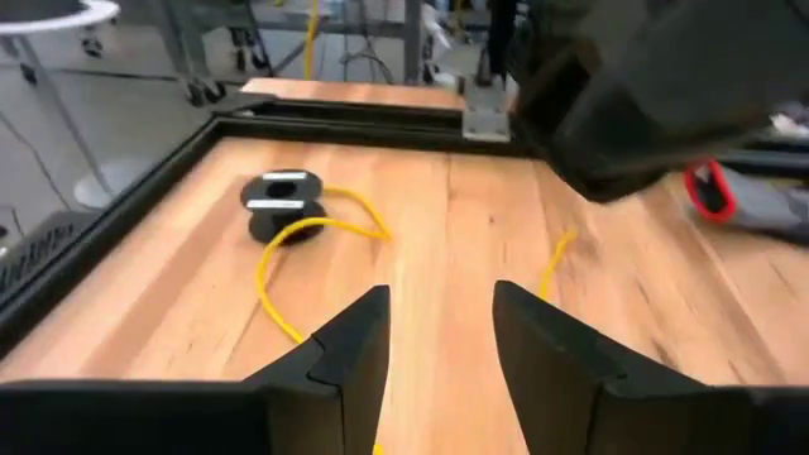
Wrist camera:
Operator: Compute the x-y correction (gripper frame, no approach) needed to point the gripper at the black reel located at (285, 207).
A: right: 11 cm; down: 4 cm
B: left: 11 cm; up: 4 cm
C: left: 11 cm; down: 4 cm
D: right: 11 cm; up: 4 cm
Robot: C: left: 11 cm; down: 4 cm
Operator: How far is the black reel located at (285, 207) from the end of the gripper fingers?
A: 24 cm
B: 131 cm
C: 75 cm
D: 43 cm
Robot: A: 24 cm
